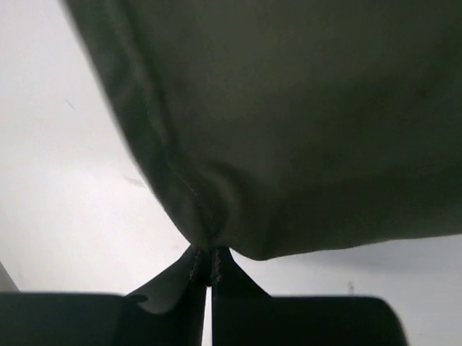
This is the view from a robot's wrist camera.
* **the cloth @ (273, 123) sideways correction:** right 0.03 meters
* **tool tip to the cloth @ (273, 123) along axis:** 0.04 meters
